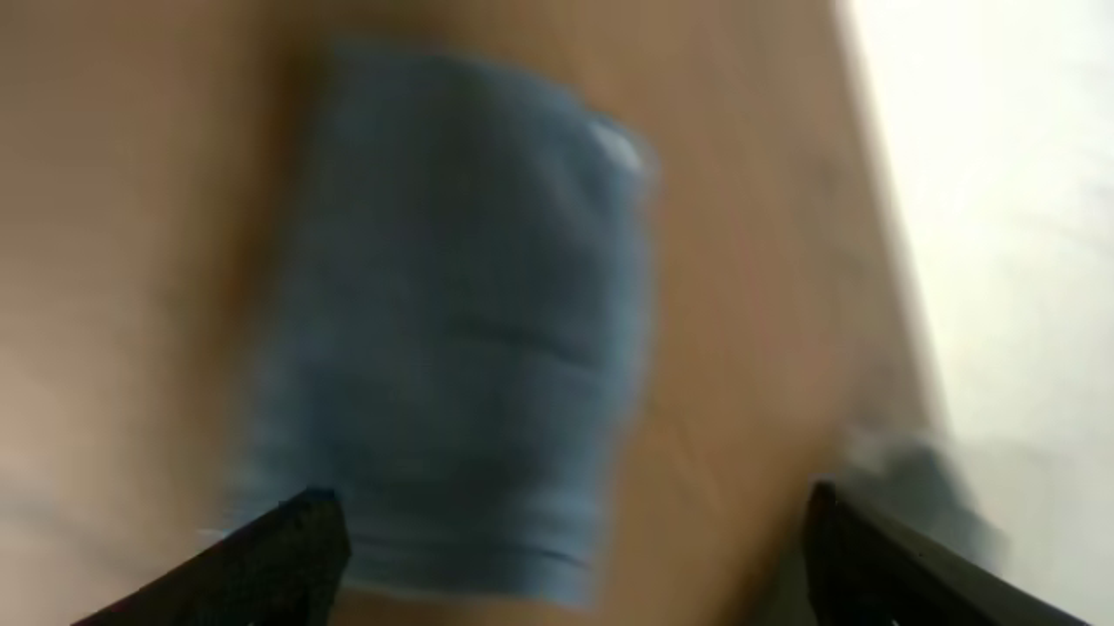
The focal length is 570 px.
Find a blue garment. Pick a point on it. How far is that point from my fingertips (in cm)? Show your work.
Where the fingertips would meet: pixel (555, 513), depth ≈ 9.5 cm
Blue garment: pixel (449, 367), depth ≈ 22.5 cm
Forward = object depth - fingertip depth = 22.5 - 9.5 = 13.0 cm
Right of the fingertips ≈ -4.3 cm
Down from the fingertips ≈ -1.2 cm
Straight-line distance = sqrt(forward^2 + right^2 + down^2) = sqrt(13.0^2 + (-4.3)^2 + (-1.2)^2) = 13.7 cm
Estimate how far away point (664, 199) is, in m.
0.31
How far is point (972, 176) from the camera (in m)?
0.46
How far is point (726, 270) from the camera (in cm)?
35.1
